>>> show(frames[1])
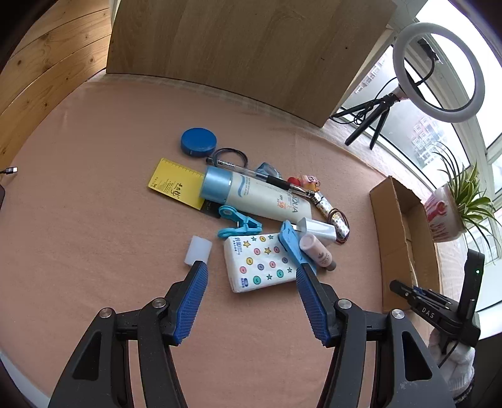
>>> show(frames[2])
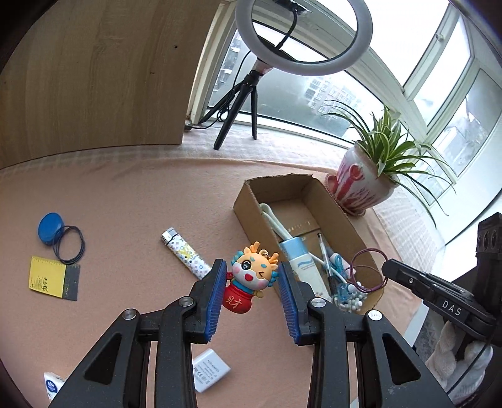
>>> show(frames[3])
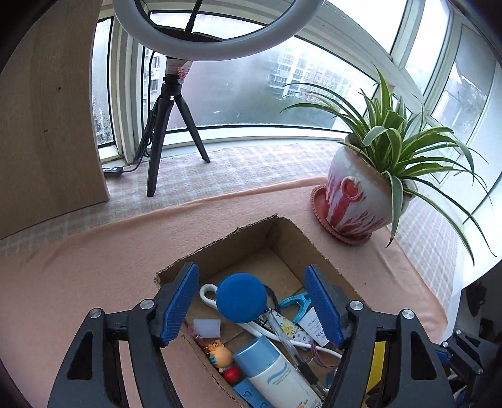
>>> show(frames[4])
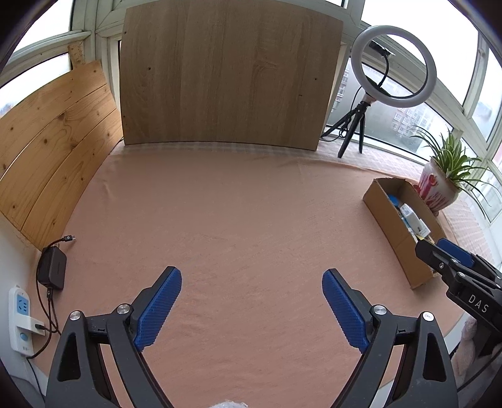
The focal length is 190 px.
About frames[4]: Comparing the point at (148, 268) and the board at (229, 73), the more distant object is the board at (229, 73).
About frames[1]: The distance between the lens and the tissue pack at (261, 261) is 18.0 cm.
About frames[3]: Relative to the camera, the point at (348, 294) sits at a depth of 19.4 cm.
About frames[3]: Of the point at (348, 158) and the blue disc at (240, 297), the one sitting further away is the point at (348, 158).
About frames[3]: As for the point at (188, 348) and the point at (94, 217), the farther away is the point at (94, 217).
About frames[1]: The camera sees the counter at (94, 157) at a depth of 18.5 cm.
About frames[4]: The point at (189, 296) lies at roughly 23.5 cm from the camera.
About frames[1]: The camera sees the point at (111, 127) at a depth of 21.2 cm.
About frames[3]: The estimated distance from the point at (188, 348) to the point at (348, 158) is 32.7 cm.
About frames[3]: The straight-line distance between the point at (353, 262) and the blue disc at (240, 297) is 23.2 cm.
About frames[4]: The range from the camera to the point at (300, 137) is 49.5 cm.
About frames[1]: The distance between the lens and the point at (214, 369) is 14.1 cm.
